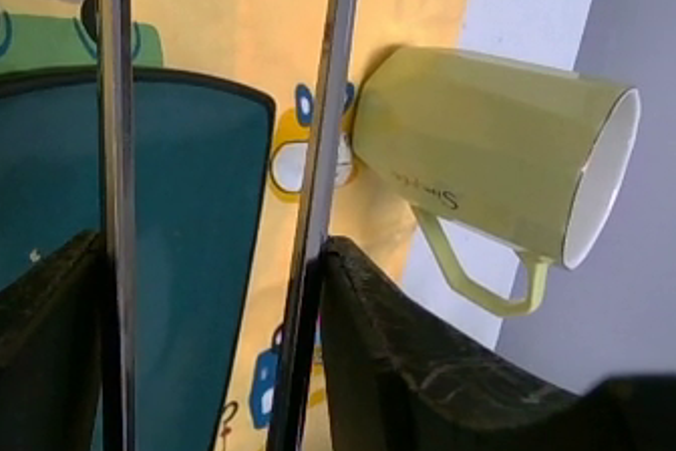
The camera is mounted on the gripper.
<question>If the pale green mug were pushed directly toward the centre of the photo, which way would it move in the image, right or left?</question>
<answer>left</answer>
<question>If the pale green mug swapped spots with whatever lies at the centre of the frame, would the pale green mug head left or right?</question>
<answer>left</answer>
